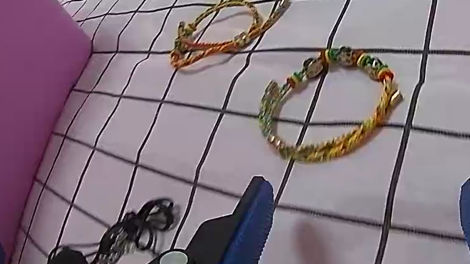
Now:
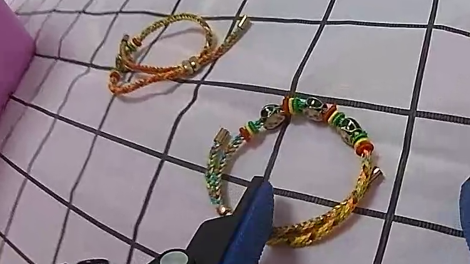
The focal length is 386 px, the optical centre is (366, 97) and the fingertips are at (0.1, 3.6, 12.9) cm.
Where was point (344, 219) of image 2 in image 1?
[370, 129]
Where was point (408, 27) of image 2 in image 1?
out of view
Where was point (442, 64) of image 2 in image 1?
[449, 14]
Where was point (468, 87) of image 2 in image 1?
out of view
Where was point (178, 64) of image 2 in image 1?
[231, 39]
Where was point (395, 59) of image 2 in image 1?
[410, 15]
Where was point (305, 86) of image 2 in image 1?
[338, 42]
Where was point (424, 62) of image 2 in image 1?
[433, 14]
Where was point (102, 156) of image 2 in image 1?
[167, 120]
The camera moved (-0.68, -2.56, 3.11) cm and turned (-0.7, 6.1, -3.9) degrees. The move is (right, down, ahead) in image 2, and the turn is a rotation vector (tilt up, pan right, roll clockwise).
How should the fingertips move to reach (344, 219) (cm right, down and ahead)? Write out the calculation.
Match in image 1: (370, 129)
Lens distortion: small
Without the rotation = (370, 129) rotated by (0.7, -6.1, 3.9) degrees = (327, 123)
Shift in y = 123 - 219 = -96 px
Pixels from centre = 123 - 97 = 26 px
Depth = (focal length · move down - pixels from centre · move ahead) / shift = (386 · (-2.56) - 26 · 3.11) / (-96) = (-988.16 - 80.86) / (-96) = -1069.02 / (-96) = 11.1 cm
Right of the camera = (x - centre x) · depth / focal length = (344 - 366) · 11.1 / 386 = -0.6 cm
Down from the camera = (y - centre y) · depth / focal length = (219 - 97) · 11.1 / 386 = 3.5 cm
Offset = (right, down, depth) - fingertips = (-0.6, 3.5, 11.1) - (0.1, 3.6, 12.9) = (-0.7, -0.1, -1.8) cm
Would closing now pinch that exact spot? yes
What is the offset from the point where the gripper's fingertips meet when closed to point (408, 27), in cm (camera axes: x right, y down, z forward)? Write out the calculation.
Match in image 1: out of view, so can't triangulate
Estimated depth ≈ 15.9 cm
Right of the camera = (x - centre x) · depth / focal length = (408 - 366) · 15.9 / 386 = 1.7 cm
Down from the camera = (y - centre y) · depth / focal length = (27 - 97) · 15.9 / 386 = -2.9 cm
Offset = (right, down, depth) - fingertips = (1.7, -2.9, 15.9) - (0.1, 3.6, 12.9) = (1.6, -6.5, 3.0) cm
Would closing now pinch that exact spot? no
